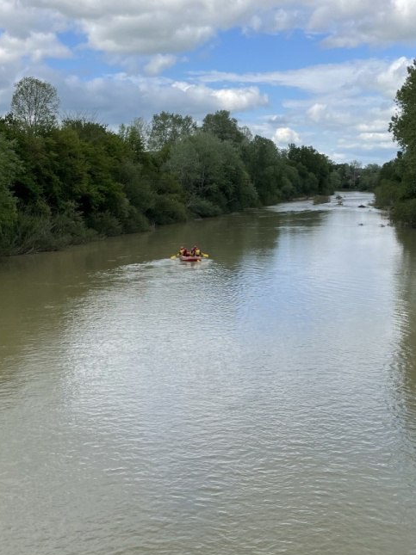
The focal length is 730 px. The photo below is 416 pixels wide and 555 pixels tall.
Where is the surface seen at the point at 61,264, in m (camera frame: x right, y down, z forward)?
(-6.20, -0.54, 31.48)

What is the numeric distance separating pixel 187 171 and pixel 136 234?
16.8 meters

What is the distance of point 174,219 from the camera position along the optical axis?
57.1 metres

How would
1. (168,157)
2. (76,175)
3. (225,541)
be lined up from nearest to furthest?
(225,541) < (76,175) < (168,157)

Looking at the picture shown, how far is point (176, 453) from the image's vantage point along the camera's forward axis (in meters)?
9.15

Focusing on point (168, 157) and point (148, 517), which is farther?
point (168, 157)

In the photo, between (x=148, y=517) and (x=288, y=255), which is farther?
(x=288, y=255)

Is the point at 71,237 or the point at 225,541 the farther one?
the point at 71,237

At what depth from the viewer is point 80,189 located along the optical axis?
4143 cm

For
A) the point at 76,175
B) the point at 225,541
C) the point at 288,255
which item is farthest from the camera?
the point at 76,175

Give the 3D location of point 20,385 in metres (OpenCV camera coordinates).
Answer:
(-3.18, 1.85, 12.60)

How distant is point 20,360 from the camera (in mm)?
14385

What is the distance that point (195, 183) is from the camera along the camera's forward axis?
216ft

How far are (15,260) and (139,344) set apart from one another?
63.3ft

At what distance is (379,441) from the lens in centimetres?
942

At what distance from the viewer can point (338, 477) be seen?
8.28 meters

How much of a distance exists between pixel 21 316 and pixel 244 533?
43.8 feet

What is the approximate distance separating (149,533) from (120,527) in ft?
1.08

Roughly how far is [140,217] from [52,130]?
9652mm

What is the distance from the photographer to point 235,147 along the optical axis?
247 ft

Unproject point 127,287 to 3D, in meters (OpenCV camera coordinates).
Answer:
(-2.63, 0.34, 24.04)

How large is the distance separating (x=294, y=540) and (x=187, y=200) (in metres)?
56.6

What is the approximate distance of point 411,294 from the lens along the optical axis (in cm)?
2189
